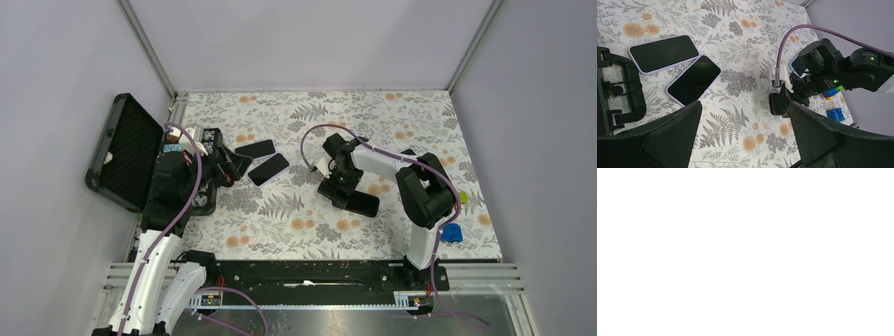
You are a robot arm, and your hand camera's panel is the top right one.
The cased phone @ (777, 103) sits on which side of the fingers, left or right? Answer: right
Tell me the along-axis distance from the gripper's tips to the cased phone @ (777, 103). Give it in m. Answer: ~0.198 meters
